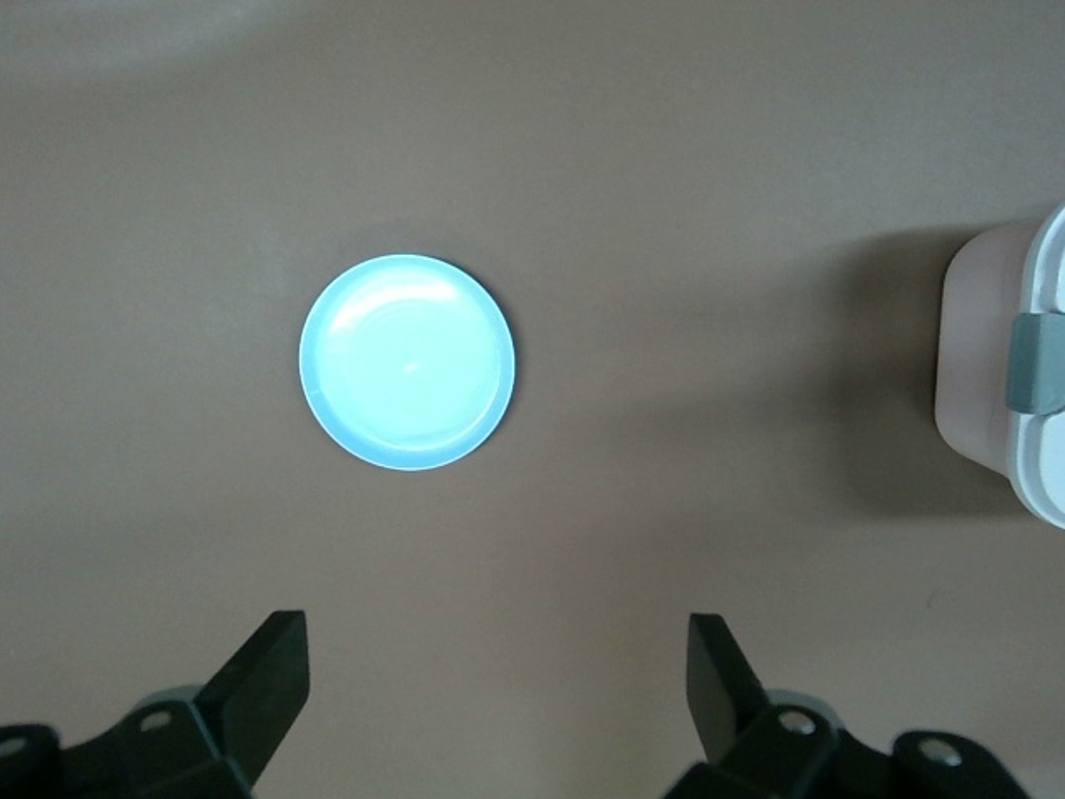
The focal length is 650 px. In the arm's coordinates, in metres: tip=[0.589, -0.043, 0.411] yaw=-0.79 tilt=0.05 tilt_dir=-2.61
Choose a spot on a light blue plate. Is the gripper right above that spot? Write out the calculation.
Light blue plate: pixel (405, 345)
Spot straight below the gripper: (531, 414)
Gap right in the picture: about -0.108 m
Gap up in the picture: about 0.064 m
Picture right, in the arm's axes = (cos(yaw), sin(yaw)) = (cos(-0.79), sin(-0.79)) = (0.704, -0.710)
Picture up, in the arm's axes = (-sin(yaw), cos(yaw)) = (0.710, 0.704)
Move = gap right * picture right + gap up * picture up = -0.108 * (0.704, -0.710) + 0.064 * (0.710, 0.704) = (-0.031, 0.122) m
New position = tip + move = (0.589, -0.043) + (-0.031, 0.122) = (0.558, 0.079) m
Distance to move = sqrt((-0.031)^2 + 0.122^2) = 0.126 m
Lined up (within 0.02 m)? 0.126 >= 0.02, so no
